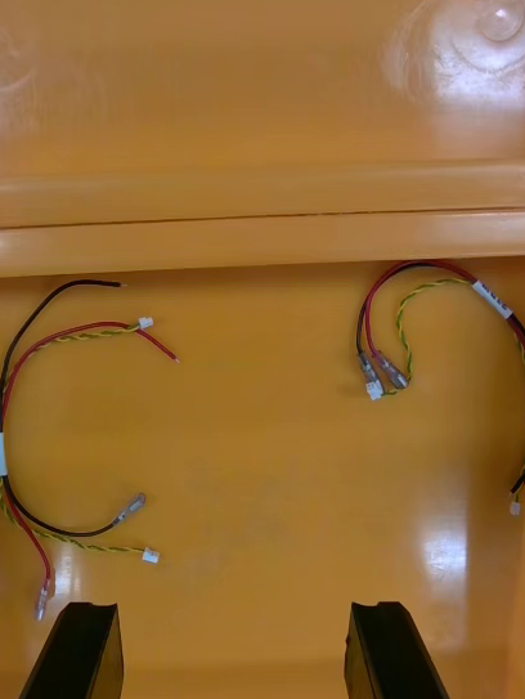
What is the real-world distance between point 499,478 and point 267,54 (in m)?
0.230

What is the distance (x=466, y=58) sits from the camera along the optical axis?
0.218 m

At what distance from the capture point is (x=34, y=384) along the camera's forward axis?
0.235m

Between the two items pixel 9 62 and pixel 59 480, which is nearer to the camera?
pixel 9 62

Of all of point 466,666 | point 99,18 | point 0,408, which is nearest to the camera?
point 99,18

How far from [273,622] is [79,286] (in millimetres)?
208

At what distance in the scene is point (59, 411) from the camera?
0.239 metres

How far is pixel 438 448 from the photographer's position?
25.9cm

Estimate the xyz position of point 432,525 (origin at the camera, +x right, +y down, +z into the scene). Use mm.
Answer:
(90, 94, 270)

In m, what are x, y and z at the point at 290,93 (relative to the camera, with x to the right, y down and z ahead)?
(0.011, -0.106, 0.216)

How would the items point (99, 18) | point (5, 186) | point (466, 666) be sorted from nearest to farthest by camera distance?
point (5, 186) → point (99, 18) → point (466, 666)

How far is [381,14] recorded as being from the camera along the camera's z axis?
211mm

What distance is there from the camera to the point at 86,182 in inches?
6.26

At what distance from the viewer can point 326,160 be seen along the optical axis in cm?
22.3

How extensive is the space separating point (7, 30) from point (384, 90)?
0.508 feet

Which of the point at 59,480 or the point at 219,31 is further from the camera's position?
the point at 59,480

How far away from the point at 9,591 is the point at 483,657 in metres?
0.272

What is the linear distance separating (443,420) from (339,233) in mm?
132

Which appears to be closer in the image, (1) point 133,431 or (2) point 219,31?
(2) point 219,31

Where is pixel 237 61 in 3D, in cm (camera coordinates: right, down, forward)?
(-1.0, -11.8, 21.1)

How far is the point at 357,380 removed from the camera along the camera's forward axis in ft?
0.812

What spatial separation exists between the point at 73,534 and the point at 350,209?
0.207 m

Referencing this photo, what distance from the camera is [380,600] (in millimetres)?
284
